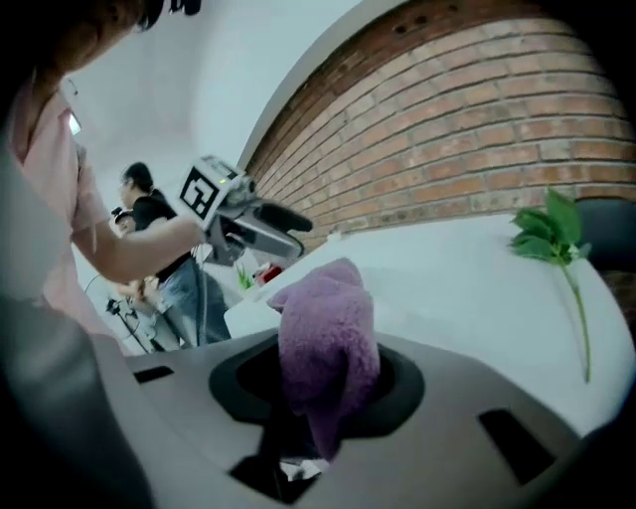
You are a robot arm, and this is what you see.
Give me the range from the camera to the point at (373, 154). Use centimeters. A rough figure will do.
45 centimeters

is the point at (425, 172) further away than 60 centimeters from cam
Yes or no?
no

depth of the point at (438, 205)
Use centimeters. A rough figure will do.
38 centimeters

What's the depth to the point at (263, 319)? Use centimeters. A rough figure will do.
31 centimeters

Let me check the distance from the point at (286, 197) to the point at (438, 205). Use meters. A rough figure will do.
0.80 meters

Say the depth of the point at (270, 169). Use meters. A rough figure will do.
0.89 meters

